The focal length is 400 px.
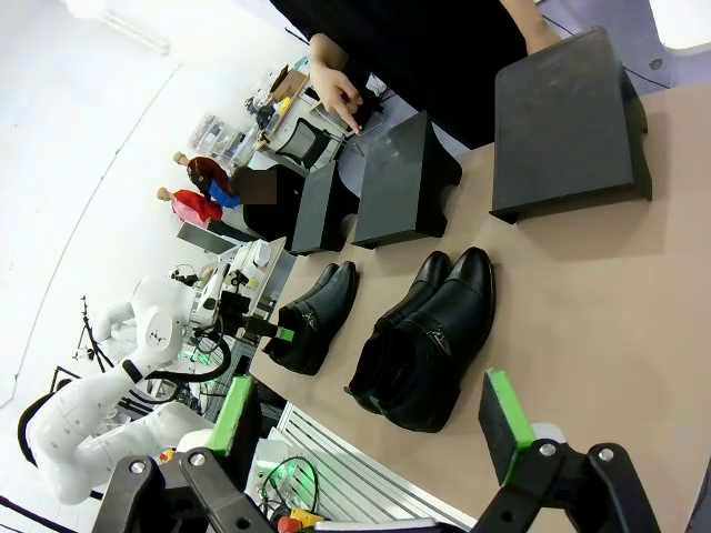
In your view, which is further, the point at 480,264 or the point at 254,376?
the point at 254,376

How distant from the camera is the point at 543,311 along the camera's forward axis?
457mm

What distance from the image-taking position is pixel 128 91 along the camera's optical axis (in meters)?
4.306

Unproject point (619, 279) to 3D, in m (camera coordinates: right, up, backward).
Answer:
(0.294, -0.005, -0.384)

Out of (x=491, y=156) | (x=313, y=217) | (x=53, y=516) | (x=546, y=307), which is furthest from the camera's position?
(x=53, y=516)

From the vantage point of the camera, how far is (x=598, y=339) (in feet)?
1.241

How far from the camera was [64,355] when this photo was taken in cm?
374.1

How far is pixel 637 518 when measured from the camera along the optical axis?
63 mm

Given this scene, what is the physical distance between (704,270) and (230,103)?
19.322ft

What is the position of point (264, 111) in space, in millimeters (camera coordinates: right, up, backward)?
(-1109, 1974, -4520)

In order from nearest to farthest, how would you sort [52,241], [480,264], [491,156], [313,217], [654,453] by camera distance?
[654,453] < [480,264] < [491,156] < [313,217] < [52,241]

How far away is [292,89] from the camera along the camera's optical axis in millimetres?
4594

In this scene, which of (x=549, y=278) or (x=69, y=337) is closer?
(x=549, y=278)

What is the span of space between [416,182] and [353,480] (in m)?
0.625

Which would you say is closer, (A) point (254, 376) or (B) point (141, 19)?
(A) point (254, 376)

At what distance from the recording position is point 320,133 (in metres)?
4.217

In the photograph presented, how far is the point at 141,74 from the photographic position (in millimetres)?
4400

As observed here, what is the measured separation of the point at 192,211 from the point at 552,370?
4924mm

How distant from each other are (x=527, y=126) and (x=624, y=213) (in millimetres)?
180

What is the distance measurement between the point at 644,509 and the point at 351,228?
3.309 ft

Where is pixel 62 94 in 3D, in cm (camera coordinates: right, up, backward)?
(-371.8, 227.5, -374.8)

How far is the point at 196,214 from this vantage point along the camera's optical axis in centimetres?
469.1

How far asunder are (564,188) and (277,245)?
76.94 inches
